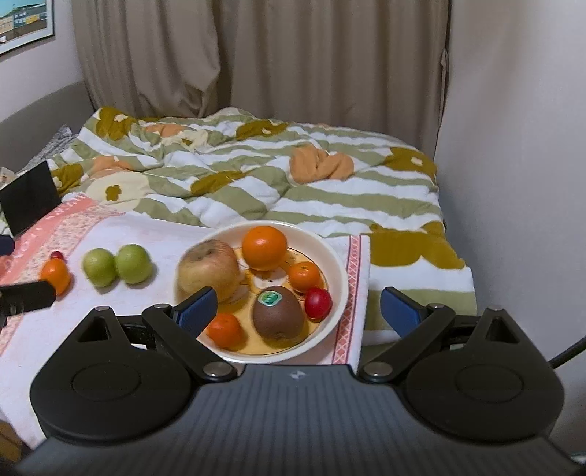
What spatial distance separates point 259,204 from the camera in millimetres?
750

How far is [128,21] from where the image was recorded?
985 millimetres

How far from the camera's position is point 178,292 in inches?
11.11

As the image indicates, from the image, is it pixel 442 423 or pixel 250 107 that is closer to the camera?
pixel 442 423

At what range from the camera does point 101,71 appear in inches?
47.62

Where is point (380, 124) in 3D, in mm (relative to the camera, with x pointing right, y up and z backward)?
(444, 537, -1346)

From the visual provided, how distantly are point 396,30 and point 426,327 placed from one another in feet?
4.549

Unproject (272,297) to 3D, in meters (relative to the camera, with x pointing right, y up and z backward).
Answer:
(-0.024, -0.071, -0.264)

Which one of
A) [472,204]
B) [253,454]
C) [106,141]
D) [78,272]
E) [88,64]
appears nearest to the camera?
[253,454]

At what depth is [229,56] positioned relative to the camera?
1.187 metres

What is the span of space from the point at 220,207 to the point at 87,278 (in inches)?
16.66

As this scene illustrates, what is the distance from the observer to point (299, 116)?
1.401 m

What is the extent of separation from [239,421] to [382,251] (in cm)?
50.7

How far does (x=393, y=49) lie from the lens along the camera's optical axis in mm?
1060

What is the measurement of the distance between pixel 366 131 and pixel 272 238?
1236 mm

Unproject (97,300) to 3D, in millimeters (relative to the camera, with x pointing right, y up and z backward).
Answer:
(-276, -104, -295)

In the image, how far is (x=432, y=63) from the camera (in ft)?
3.262

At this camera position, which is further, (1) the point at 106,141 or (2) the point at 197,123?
(2) the point at 197,123

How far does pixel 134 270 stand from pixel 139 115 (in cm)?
151.7

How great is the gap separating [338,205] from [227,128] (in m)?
0.688

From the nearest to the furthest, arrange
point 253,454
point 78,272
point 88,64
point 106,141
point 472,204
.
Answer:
point 253,454 < point 78,272 < point 472,204 < point 106,141 < point 88,64

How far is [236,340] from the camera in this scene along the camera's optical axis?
0.822 ft

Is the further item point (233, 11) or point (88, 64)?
point (88, 64)
